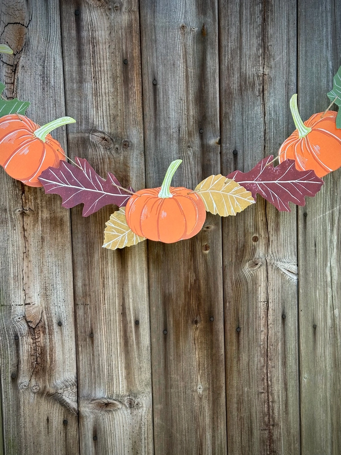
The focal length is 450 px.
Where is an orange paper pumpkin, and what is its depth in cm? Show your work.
Position in the image: (166, 211)
Endpoints: (125, 214), (204, 208)
Apparent span = sqrt((204 - 125)**2 + (214 - 208)**2) = 79 px
Physical span ~ 13.8 cm
Distance from the camera = focal length * physical span / apparent span = 450 * 13.8 / 79 = 78.6 cm
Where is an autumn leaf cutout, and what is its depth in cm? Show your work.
Position in the image: (279, 183)
Endpoints: (227, 176), (320, 188)
Apparent span = sqrt((320 - 227)**2 + (188 - 176)**2) = 94 px
Physical span ~ 17.0 cm
Distance from the camera = focal length * physical span / apparent span = 450 * 17.0 / 94 = 81.4 cm
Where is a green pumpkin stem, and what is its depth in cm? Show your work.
Position in the image: (297, 118)
Endpoints: (291, 96), (304, 137)
Apparent span = sqrt((304 - 291)**2 + (137 - 96)**2) = 43 px
Physical span ~ 7.8 cm
Distance from the camera = focal length * physical span / apparent span = 450 * 7.8 / 43 = 81.6 cm
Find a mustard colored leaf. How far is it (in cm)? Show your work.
Position in the image: (223, 195)
Endpoints: (196, 186), (253, 203)
Apparent span = sqrt((253 - 196)**2 + (203 - 186)**2) = 59 px
Physical span ~ 10.7 cm
Distance from the camera = focal length * physical span / apparent span = 450 * 10.7 / 59 = 81.6 cm
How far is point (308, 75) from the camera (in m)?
0.905
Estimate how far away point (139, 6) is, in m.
0.880
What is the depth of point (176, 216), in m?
0.783
